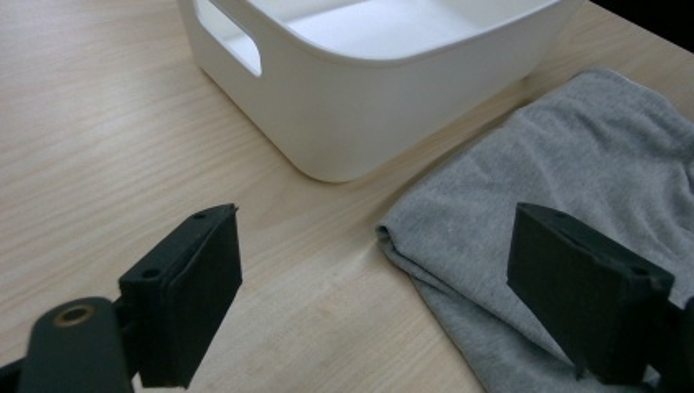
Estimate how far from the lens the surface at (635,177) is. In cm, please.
~22.9cm
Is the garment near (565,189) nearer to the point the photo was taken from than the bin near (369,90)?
no
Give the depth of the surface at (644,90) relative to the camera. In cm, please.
~24.4cm
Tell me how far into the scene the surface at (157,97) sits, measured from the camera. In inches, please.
~9.7in
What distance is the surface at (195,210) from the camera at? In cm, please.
~19.8cm
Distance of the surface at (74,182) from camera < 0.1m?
no
